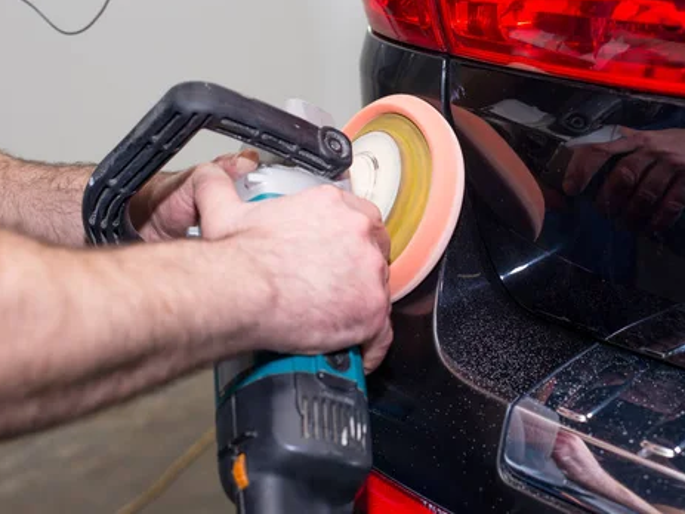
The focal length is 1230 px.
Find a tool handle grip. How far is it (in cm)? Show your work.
Location: (179, 132)
Endpoints: (90, 179), (336, 129)
Span in the image = √((336 − 90)² + (179 − 129)²) = 251 px
Actual span ≈ 19.0 cm
Distance from the camera = focal length × actual span ÷ span in the image = 1230 × 19.0 ÷ 251 = 93.1 cm
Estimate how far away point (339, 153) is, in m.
0.97
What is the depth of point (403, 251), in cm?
99.2
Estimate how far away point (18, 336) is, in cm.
78.4
